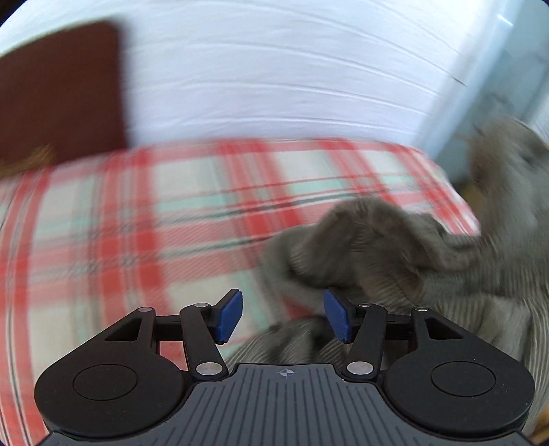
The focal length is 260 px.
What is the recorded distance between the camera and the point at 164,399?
4.4 cm

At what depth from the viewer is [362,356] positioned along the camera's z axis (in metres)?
0.063

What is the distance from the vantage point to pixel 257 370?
0.058 m

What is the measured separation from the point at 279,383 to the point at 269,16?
0.514 m

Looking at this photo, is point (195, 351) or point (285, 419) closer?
point (285, 419)

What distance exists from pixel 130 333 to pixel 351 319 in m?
0.084

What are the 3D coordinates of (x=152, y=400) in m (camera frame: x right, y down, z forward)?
(-0.029, 0.038, 0.043)

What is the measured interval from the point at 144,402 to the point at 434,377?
70mm

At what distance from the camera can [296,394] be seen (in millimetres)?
48

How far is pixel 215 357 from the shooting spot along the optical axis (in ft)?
0.210

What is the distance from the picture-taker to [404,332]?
8.0cm

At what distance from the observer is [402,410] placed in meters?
0.040

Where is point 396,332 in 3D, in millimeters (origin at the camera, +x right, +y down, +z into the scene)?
(43, 37, 82)

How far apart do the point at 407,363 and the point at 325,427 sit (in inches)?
1.22

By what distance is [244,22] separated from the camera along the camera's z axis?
0.338m

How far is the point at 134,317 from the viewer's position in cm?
8.3

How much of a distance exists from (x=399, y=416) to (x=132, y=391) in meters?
0.061

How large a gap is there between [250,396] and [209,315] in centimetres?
5.5

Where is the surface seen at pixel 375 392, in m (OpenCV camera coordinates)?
(0.022, 0.037, 0.047)
